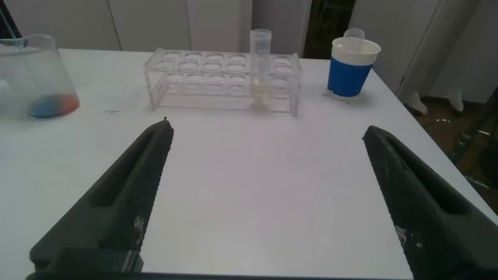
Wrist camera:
Judging from the image, the blue paper cup is about 0.098 metres long.
The breadth of the blue paper cup is about 0.064 metres.
The blue paper cup appears at a camera distance of 0.397 metres.
